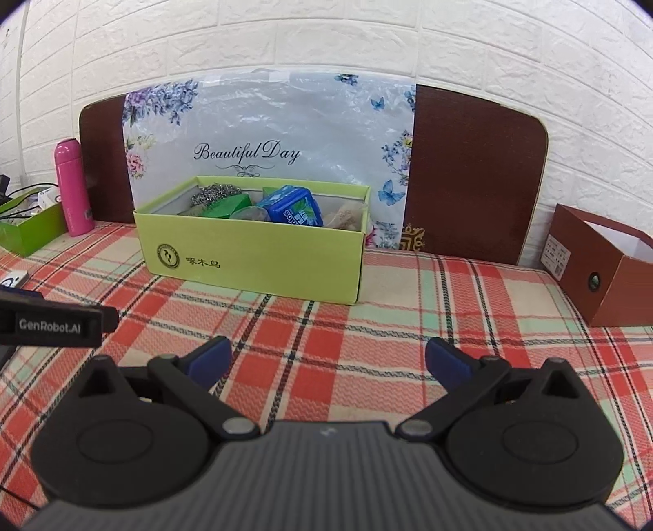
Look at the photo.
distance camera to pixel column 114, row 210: 50 centimetres.
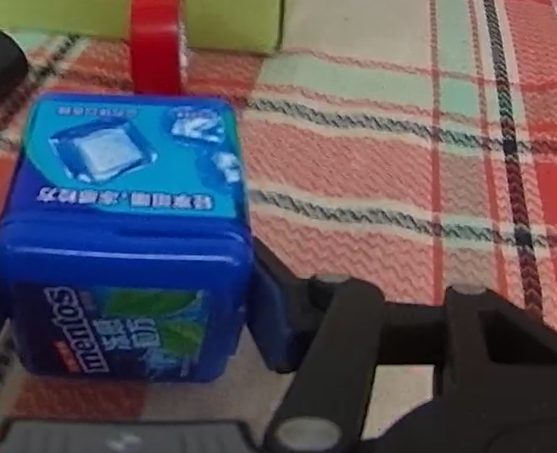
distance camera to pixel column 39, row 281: 11 centimetres.
